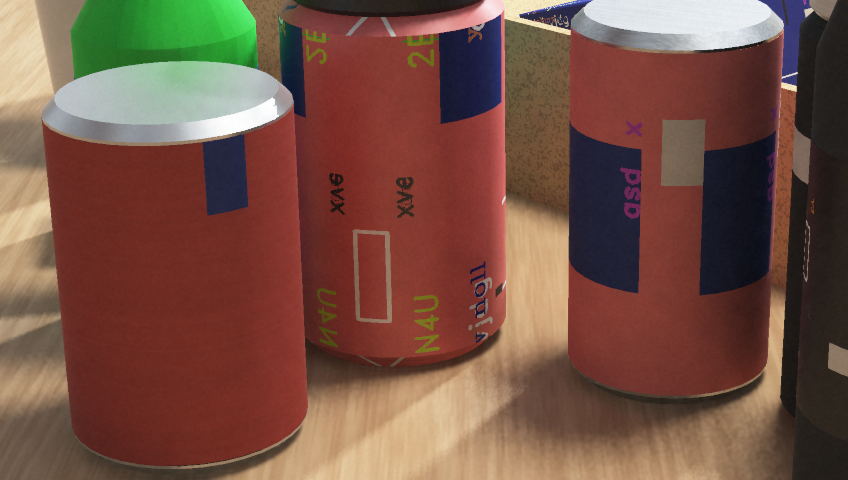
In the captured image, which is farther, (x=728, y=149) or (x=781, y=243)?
(x=781, y=243)

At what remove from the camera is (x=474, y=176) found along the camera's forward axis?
2.001ft

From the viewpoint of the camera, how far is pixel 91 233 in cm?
53.5

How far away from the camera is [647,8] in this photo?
584 millimetres

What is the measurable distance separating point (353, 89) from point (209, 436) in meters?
0.12

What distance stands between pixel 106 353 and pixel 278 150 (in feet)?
0.26

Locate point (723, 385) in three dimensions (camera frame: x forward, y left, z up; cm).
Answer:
(59.5, -9.5, -4.6)

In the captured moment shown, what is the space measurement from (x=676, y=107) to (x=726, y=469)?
0.358 ft

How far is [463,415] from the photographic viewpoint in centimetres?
59.4

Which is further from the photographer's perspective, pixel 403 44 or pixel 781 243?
pixel 781 243

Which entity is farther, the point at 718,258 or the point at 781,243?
the point at 781,243

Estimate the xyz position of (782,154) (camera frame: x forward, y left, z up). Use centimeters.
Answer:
(67.2, -12.9, 3.1)

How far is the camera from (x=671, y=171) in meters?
0.57

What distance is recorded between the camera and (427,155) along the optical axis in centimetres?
59.8

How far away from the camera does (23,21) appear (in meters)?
1.08

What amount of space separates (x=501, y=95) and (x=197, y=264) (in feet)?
0.44

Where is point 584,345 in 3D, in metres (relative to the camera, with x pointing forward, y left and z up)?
(0.605, -0.052, -0.034)

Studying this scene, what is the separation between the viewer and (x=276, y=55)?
2.932ft

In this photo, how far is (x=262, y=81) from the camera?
559 mm

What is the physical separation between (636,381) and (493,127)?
9.5 centimetres

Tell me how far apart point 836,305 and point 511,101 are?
12.40 inches
